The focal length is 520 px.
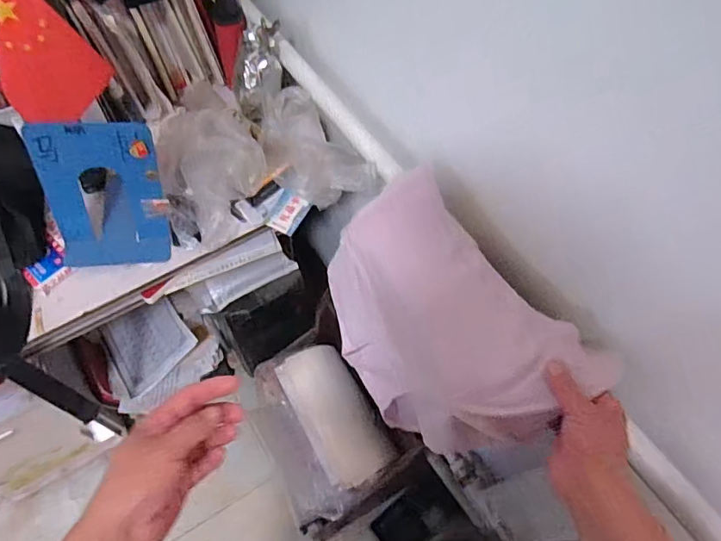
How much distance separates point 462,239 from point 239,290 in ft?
1.655

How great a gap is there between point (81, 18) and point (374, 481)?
33.93 inches

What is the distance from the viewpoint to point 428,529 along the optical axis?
1.288 meters

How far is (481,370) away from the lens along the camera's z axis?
578 millimetres

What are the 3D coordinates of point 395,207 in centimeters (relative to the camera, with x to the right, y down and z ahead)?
(4.3, -7.9, 65.7)

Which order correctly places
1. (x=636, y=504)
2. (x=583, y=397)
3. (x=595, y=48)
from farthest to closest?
(x=595, y=48) > (x=583, y=397) > (x=636, y=504)

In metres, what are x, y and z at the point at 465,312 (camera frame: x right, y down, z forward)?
(0.119, 0.048, 0.605)

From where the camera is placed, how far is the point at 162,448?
0.389 metres

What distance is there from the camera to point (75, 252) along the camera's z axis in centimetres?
78.7

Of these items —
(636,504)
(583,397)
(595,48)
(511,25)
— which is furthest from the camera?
(511,25)

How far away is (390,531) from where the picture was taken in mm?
1255

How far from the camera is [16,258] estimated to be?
0.760 metres

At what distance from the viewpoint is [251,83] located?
2.830 ft

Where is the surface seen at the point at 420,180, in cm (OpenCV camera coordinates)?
(7.7, -11.6, 68.0)

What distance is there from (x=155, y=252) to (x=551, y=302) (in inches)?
23.41

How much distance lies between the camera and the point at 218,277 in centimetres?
98.2

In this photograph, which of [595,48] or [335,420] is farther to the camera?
[335,420]

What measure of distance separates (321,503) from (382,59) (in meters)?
0.743

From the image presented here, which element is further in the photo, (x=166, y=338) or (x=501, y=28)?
(x=166, y=338)

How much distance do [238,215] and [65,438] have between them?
81.7cm

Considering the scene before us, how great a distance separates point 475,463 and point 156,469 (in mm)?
867

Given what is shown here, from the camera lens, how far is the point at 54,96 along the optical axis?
736 mm

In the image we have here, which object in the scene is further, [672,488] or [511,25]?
[511,25]
